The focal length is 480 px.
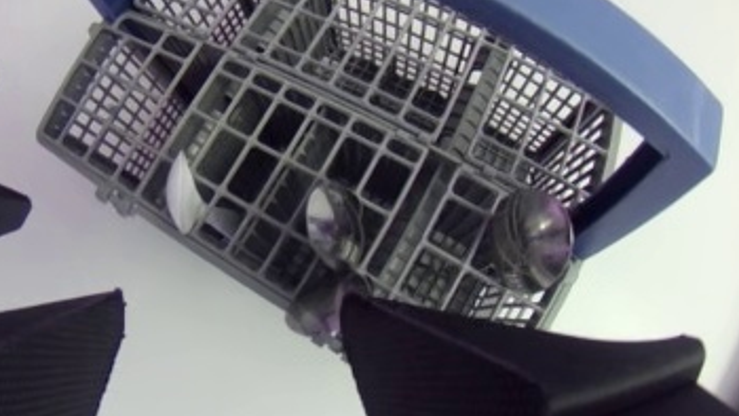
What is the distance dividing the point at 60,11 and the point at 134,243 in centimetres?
22.9

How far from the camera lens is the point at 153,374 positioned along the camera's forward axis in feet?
0.86

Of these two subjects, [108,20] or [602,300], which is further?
[602,300]

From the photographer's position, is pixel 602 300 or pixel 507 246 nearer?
pixel 507 246

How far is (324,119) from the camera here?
0.17 metres

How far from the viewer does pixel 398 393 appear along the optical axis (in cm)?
9.0

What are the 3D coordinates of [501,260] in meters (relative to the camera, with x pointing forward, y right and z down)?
(0.155, 0.044, 0.017)

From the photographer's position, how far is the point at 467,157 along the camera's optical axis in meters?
0.17

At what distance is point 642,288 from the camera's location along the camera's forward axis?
10.91 inches

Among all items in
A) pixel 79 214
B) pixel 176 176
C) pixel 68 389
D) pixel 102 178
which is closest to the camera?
pixel 68 389

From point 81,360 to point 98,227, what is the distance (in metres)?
0.24

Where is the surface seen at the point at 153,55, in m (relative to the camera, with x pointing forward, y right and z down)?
(0.179, -0.088, -0.064)

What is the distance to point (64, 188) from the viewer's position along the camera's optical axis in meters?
0.29

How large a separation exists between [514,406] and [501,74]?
0.499ft

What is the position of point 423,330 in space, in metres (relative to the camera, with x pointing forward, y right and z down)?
(0.080, 0.010, 0.021)

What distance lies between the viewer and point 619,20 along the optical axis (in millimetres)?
78

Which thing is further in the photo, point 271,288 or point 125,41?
point 125,41

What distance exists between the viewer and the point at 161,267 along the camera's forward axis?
279 mm

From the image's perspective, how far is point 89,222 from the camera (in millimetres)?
285

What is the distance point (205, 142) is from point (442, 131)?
89mm

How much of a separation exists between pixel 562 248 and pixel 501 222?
0.02 meters

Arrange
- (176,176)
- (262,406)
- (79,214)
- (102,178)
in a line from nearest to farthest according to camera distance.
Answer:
1. (176,176)
2. (102,178)
3. (262,406)
4. (79,214)

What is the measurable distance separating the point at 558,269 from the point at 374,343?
0.07m
